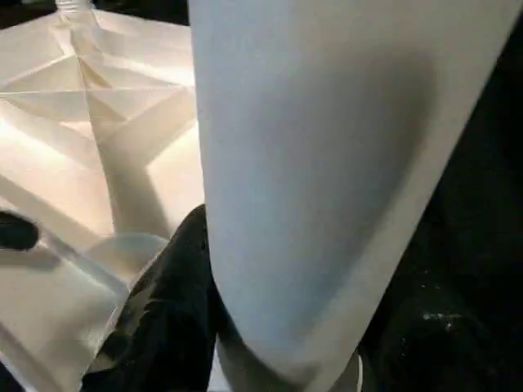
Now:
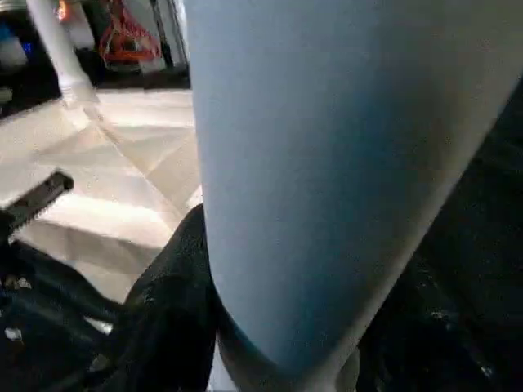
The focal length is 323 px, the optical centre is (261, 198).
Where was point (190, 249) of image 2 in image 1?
on the gripper
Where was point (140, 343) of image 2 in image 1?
on the gripper
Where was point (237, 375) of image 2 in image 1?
on the gripper
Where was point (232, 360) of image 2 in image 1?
on the gripper
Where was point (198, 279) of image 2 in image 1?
on the gripper
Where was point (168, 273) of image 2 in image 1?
on the gripper
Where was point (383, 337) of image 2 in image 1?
on the gripper
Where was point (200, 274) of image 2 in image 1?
on the gripper
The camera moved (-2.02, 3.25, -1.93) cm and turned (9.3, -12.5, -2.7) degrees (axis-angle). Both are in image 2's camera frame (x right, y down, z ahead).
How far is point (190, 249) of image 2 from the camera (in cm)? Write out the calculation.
Same point in image 1: it moves with the camera, so can't triangulate
Depth: about 8.2 cm
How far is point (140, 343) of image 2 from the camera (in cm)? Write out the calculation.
Same point in image 1: it moves with the camera, so can't triangulate
Depth: about 5.9 cm
